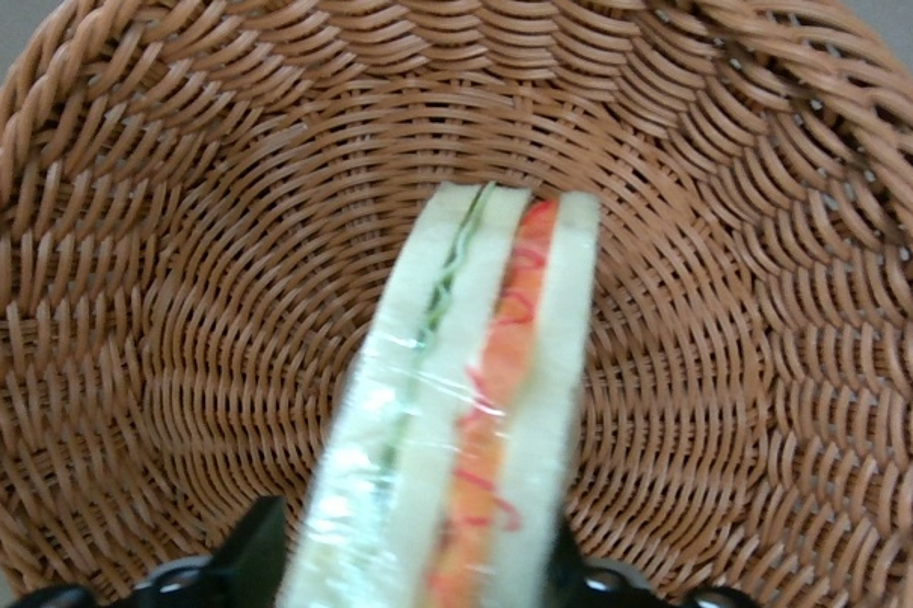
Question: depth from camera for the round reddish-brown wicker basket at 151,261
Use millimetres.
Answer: 199

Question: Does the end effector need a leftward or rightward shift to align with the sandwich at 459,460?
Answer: right

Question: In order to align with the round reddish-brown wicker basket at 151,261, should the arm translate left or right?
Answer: left

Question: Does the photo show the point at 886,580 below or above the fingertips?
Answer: below

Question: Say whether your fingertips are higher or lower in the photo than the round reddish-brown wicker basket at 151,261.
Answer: lower

